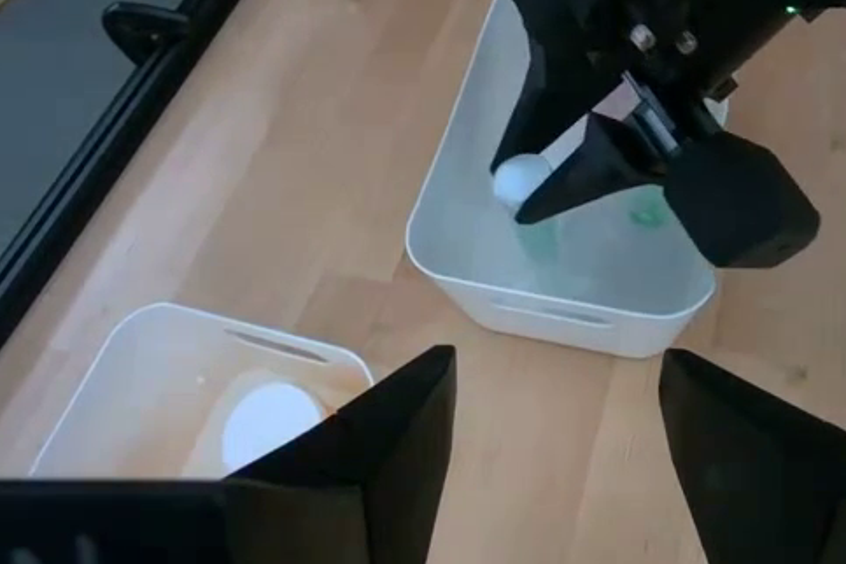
Tell me how to nudge the arm so it's aiming right at the white round cap. Answer in mm. Answer in JSON. Positive means right and down.
Answer:
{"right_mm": -113, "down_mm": 86}
How much approach distance remains between the fingertips and the white round cap (mm)? Answer in JSON.
Answer:
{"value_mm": 111}
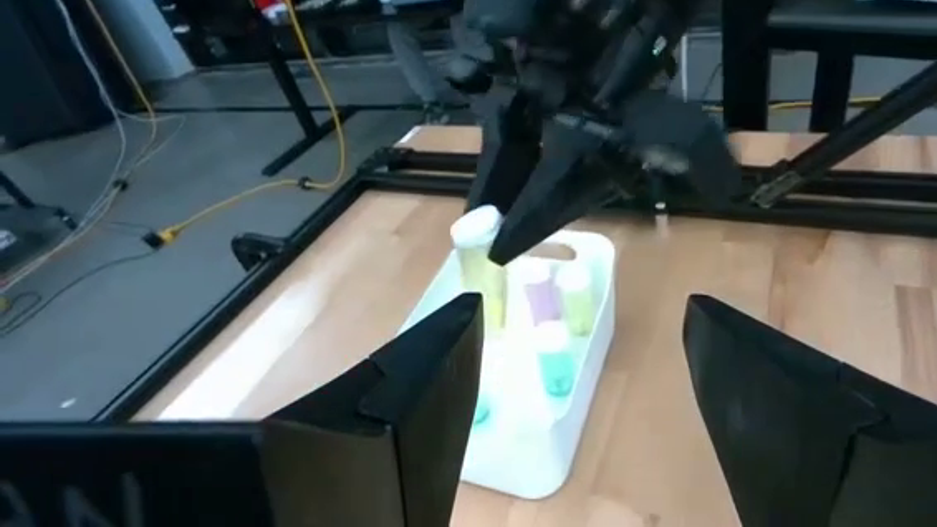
How much approach distance remains between the fingertips and the white cap near (x=475, y=227) (mm)? Answer in JSON.
Answer:
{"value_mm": 167}
